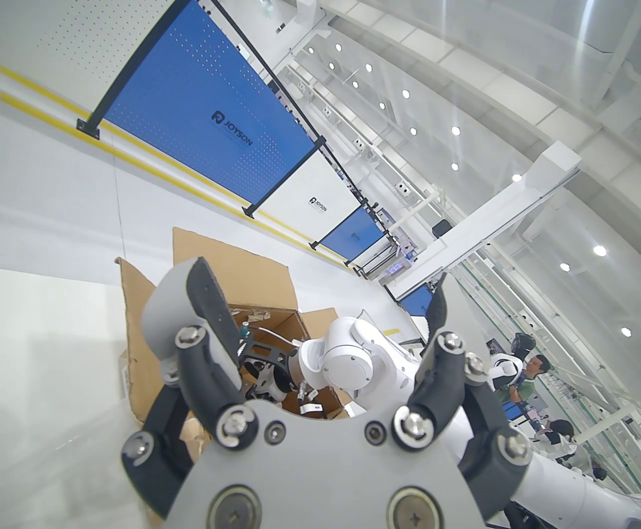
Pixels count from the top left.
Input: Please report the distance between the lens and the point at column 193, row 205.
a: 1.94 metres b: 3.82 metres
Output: a: 1.94 metres
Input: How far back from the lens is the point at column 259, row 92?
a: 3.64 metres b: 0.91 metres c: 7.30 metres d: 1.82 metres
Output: d: 1.82 metres
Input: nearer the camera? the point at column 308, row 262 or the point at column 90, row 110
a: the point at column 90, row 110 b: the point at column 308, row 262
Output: a: the point at column 90, row 110
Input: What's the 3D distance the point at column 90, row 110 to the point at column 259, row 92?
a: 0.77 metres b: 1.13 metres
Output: b: 1.13 metres
